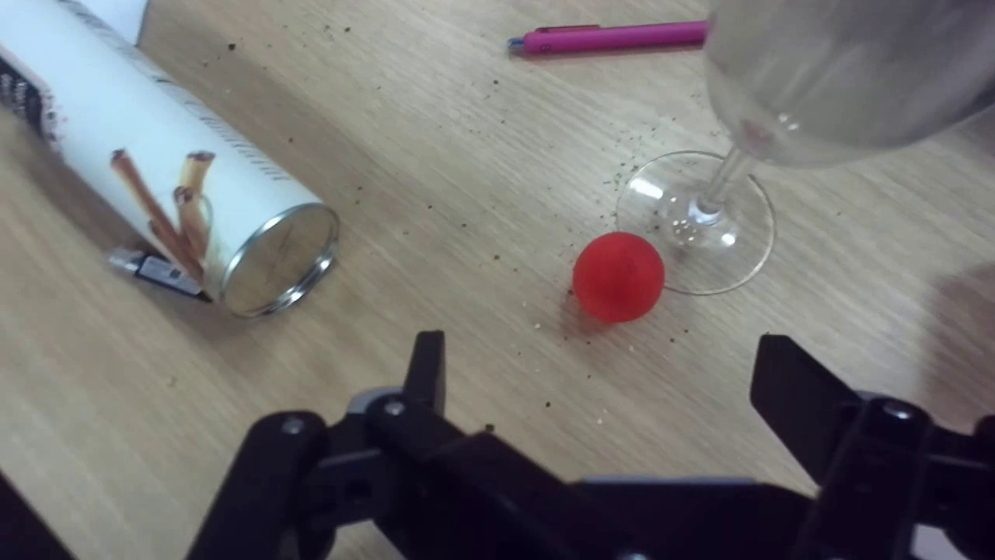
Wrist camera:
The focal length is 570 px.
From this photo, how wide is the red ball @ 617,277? 4.2 cm
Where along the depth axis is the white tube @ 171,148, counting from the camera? 26.8 cm
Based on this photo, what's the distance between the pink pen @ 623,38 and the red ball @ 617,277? 16.0 cm
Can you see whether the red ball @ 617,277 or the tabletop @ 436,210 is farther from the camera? The tabletop
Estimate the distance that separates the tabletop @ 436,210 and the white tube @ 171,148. 13.1 cm
